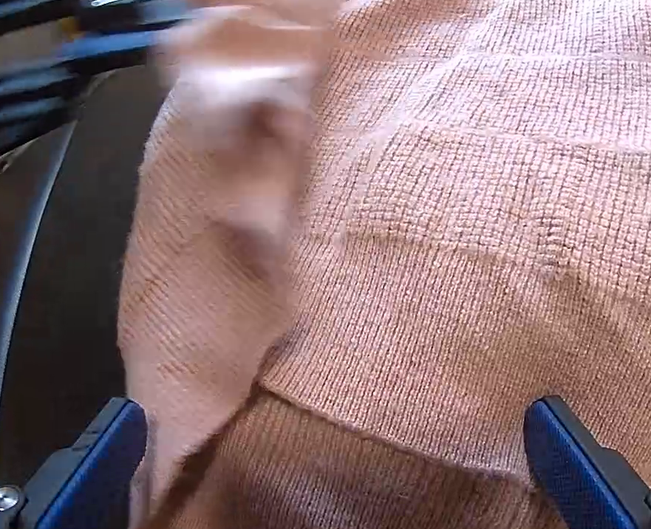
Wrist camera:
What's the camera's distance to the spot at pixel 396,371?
0.116 meters

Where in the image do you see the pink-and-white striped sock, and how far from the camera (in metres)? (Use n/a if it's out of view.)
n/a

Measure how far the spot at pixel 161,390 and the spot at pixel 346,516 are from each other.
0.063 meters

